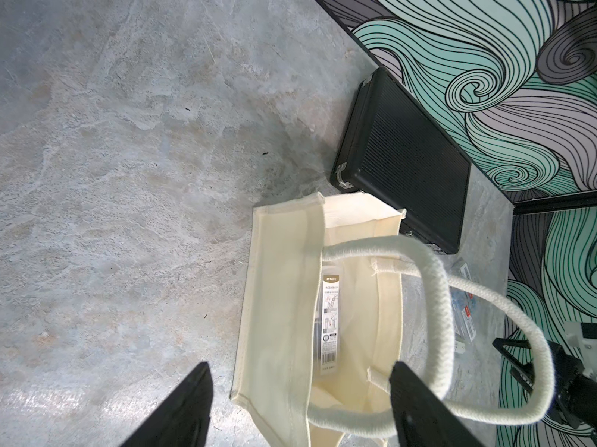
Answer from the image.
Q1. Is the gap between the camera and the surface at <6, 85> smaller than 620 millimeters? Return a boolean.
A1. True

Q2. Could you estimate how much farther the surface at <255, 206> is from the camera than the surface at <17, 257>? I need it in mm. Number only.
A2. 123

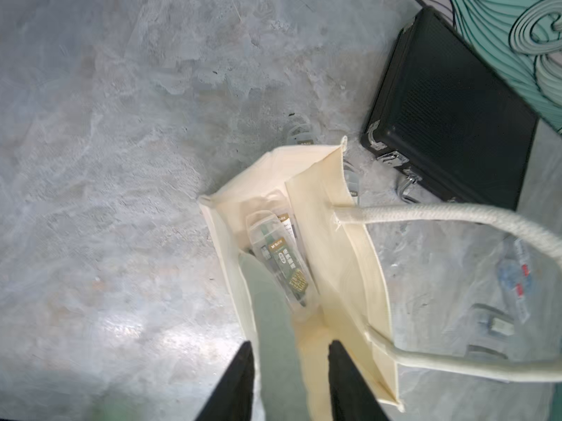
Q3. Is the gap between the camera and the surface at <217, 72> smaller than 600 millimeters? Return a boolean.
A3. True

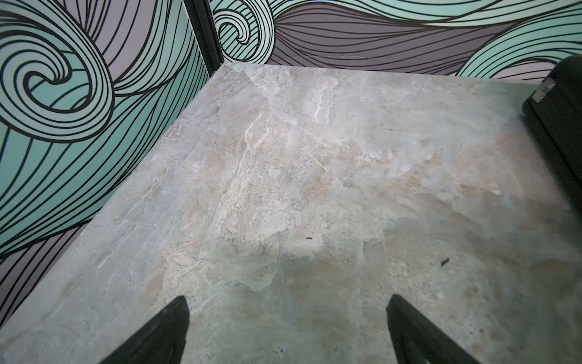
Q4. Is the gap between the camera and the surface at <318, 62> smaller than 200 millimeters? Return a boolean.
A4. False

